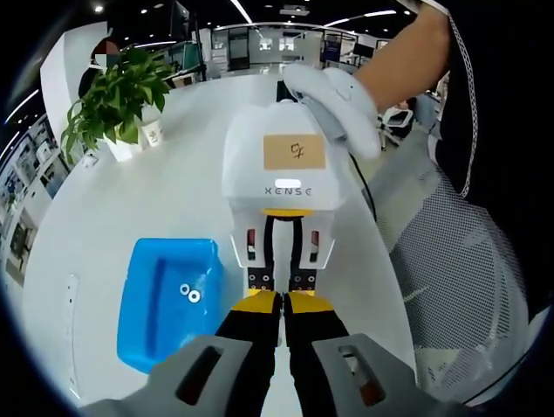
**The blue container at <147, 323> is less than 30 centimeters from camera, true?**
Yes

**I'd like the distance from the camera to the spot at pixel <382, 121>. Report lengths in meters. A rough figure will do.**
It's about 1.56 meters away.

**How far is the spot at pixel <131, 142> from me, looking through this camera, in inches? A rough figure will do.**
It's roughly 14 inches from the lens.

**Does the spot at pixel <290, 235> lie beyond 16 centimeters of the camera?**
Yes

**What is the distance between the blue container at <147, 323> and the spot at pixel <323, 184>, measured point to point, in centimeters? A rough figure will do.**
Just about 26 centimeters.

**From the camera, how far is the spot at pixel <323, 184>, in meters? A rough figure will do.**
Maybe 0.08 meters.

